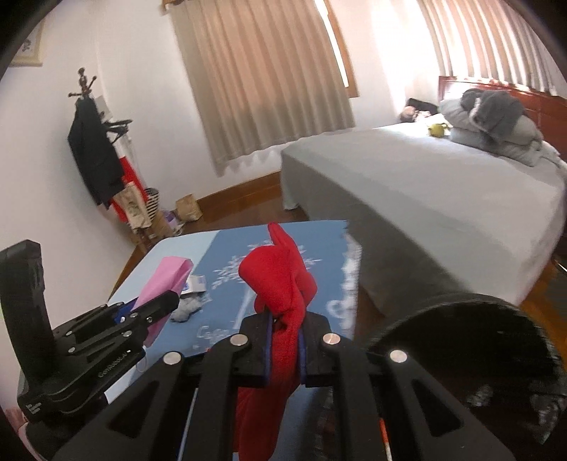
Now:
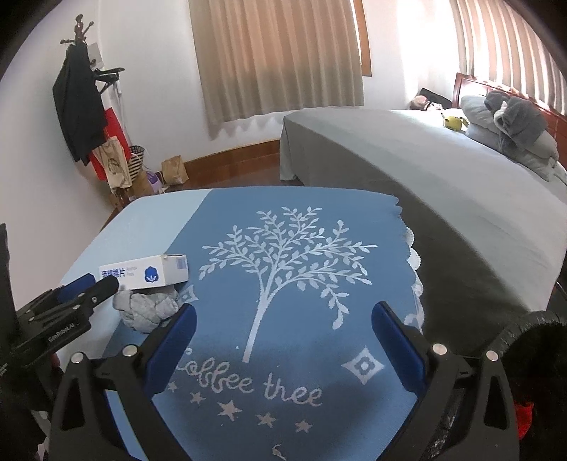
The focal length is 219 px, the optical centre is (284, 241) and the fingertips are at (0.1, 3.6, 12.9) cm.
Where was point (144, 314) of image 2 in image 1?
[181, 308]
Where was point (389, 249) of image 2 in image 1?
[330, 261]
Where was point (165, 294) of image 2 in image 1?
[192, 298]
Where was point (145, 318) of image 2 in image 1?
[181, 311]
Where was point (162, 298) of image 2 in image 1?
[190, 300]
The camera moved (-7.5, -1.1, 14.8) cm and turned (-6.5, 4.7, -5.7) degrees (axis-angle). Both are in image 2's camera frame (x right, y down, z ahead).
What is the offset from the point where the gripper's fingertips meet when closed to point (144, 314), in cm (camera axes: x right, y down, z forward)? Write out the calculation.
In image 1: (181, 308)
Lens distortion: significant, but it mostly cancels in the depth
Without the rotation = (181, 308) rotated by (6.5, -4.7, 5.7) degrees = (156, 272)
Parallax in y = 272 - 314 = -42 px
Pixels from centre = 272 - 241 = 31 px
Depth = (focal length × move down - pixels from centre × move ahead) / parallax = (219 × (-1.1) - 31 × 14.8) / (-42) = (-240.9 - 458.8) / (-42) = -699.7 / (-42) = 16.7 cm
Right of the camera ≈ -13.2 cm
Down from the camera ≈ 6.8 cm
From the fingertips = (right, down, depth) - fingertips = (-13.2, 6.8, 16.7) - (0.1, 3.6, 12.9) = (-13.3, 3.2, 3.8) cm
Between the fingers? no
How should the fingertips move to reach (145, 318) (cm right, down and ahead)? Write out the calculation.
In image 1: (181, 311)
Lens distortion: significant, but it mostly cancels in the depth
Without the rotation = (181, 311) rotated by (6.5, -4.7, 5.7) degrees = (156, 275)
Parallax in y = 275 - 318 = -43 px
Pixels from centre = 275 - 241 = 34 px
Depth = (focal length × move down - pixels from centre × move ahead) / parallax = (219 × (-1.1) - 34 × 14.8) / (-43) = (-240.9 - 503.2) / (-43) = -744.1 / (-43) = 17.3 cm
Right of the camera ≈ -13.7 cm
Down from the camera ≈ 7.6 cm
From the fingertips = (right, down, depth) - fingertips = (-13.7, 7.6, 17.3) - (0.1, 3.6, 12.9) = (-13.8, 4.0, 4.4) cm
Between the fingers? no
